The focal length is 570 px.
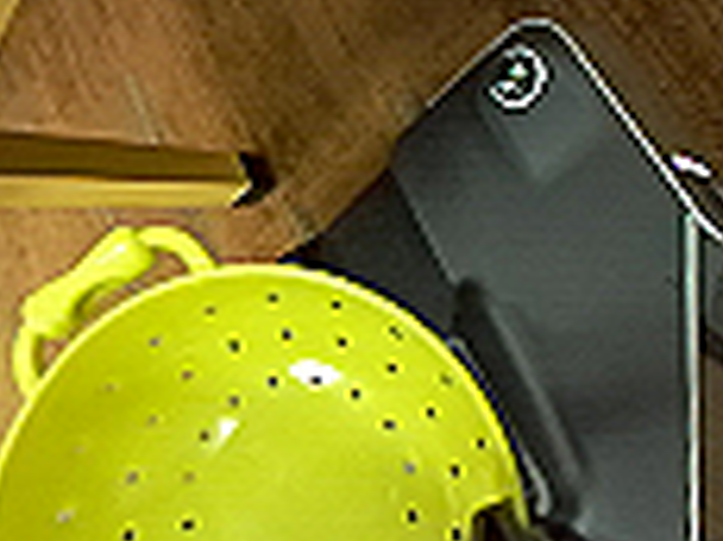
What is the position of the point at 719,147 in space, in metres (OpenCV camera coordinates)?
(0.434, -0.150, 0.645)

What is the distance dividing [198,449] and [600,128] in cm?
43.1

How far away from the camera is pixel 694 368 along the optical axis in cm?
41.5

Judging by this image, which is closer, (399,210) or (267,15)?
(399,210)

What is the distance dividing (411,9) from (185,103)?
0.633 meters

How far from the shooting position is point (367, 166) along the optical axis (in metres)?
1.005

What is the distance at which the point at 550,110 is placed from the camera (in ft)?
1.628

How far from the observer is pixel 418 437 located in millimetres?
148

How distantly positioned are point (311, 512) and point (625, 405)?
1.263ft

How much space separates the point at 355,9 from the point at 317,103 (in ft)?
0.585

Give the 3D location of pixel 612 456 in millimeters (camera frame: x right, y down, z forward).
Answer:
(210, 155, 454)

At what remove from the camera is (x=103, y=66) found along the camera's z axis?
5.038 feet

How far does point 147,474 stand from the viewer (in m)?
0.149

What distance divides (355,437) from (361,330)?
30 mm

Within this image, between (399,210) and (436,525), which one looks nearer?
(436,525)

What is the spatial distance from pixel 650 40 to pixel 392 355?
71.3 cm

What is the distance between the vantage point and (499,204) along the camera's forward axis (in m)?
0.536

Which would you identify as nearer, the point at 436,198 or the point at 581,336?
the point at 581,336

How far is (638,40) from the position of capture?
0.689 metres

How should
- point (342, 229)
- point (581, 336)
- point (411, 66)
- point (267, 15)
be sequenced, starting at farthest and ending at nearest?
point (267, 15) → point (411, 66) → point (342, 229) → point (581, 336)

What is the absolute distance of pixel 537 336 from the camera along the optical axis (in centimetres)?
51.3

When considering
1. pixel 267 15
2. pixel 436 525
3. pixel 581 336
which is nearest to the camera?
pixel 436 525

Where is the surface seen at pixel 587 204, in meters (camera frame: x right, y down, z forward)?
(0.197, -0.058, 0.476)
